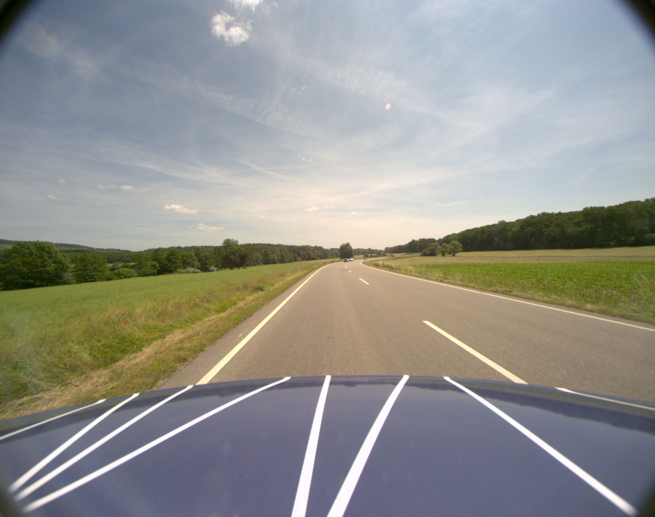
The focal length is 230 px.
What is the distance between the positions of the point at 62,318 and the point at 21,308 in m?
8.52

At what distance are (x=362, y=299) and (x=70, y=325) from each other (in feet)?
32.9

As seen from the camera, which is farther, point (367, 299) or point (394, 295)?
point (394, 295)

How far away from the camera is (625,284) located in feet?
53.1

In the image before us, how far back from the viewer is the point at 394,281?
51.1 ft

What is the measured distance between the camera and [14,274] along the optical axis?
69417 mm

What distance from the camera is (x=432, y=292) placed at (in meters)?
10.7

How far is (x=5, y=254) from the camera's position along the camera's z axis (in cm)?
7014

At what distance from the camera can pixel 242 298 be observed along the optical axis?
1148cm

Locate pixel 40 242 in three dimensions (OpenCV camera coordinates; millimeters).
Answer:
(-93738, -6159, 74725)

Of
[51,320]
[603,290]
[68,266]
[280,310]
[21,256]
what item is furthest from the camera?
[68,266]

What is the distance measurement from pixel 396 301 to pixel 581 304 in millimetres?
6136

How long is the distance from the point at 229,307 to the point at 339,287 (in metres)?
6.05

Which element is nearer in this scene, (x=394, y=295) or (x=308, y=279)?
(x=394, y=295)

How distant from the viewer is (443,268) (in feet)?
132

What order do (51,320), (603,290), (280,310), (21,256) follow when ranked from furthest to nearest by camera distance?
(21,256) → (603,290) → (51,320) → (280,310)

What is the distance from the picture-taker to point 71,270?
7942cm

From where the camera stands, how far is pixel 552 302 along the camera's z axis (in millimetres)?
7525

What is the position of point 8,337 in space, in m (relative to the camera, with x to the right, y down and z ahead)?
(-9.14, 2.19, 6.57)

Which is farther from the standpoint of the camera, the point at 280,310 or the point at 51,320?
the point at 51,320

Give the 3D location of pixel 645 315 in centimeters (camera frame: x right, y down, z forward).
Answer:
(874, 150, 635)

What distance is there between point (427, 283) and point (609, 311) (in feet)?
25.2

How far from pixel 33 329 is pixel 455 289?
15.9 m
